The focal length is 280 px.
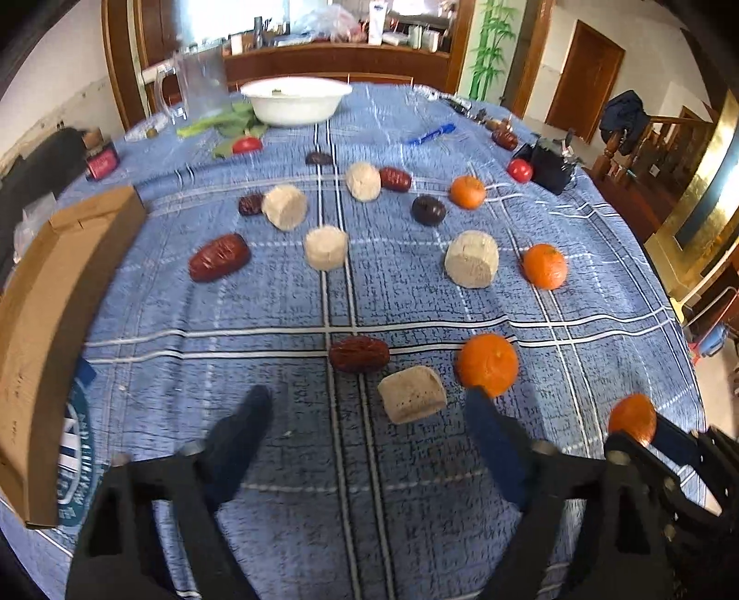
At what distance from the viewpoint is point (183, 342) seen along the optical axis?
147mm

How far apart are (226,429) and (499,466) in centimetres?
8.7

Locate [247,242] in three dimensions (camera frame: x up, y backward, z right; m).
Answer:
(0.051, -0.192, -0.089)

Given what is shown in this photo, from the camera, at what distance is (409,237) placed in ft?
0.679

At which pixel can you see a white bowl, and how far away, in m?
(295, 99), 0.261 m

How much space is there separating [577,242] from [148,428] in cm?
36.4

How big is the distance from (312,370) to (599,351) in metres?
0.203

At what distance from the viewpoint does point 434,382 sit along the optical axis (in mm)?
121

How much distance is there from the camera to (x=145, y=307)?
6.17 inches

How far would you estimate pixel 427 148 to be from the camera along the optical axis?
0.286 m

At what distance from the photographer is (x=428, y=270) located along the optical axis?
0.615ft

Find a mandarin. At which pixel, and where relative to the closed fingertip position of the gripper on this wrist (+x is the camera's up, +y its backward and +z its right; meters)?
[487, 364], offset (0.008, 0.002, 0.058)

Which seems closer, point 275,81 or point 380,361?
point 380,361

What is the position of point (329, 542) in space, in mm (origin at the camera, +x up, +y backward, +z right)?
(-107, -97, -18)

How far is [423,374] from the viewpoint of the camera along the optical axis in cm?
12.2

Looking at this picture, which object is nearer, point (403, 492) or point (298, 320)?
point (403, 492)

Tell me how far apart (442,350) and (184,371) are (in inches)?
5.89

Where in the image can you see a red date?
(359, 354)

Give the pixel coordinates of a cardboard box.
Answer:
[55,295]

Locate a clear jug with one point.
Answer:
(202, 85)

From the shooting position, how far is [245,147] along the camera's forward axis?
0.244 metres

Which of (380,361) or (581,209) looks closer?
(380,361)
